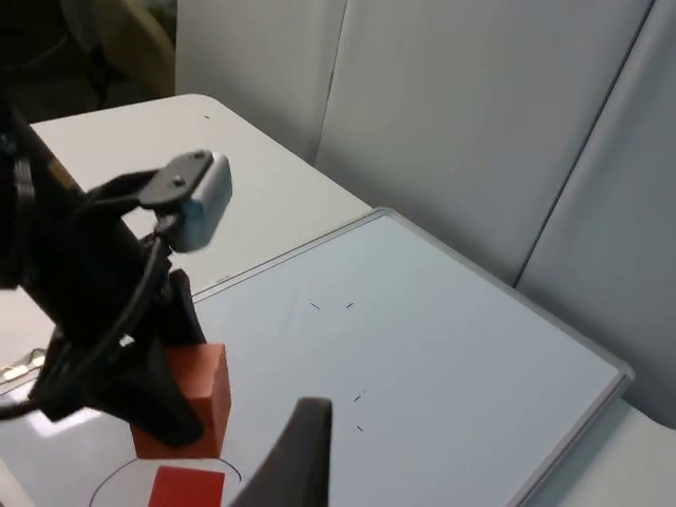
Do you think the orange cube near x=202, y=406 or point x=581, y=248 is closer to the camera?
orange cube near x=202, y=406
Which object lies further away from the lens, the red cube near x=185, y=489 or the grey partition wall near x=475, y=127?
grey partition wall
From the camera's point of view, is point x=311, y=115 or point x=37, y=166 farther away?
point x=311, y=115
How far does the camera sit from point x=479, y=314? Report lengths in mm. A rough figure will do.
785
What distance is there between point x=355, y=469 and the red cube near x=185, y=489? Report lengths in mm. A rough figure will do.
176
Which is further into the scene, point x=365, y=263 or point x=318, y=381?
point x=365, y=263
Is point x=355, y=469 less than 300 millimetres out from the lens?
Nope.
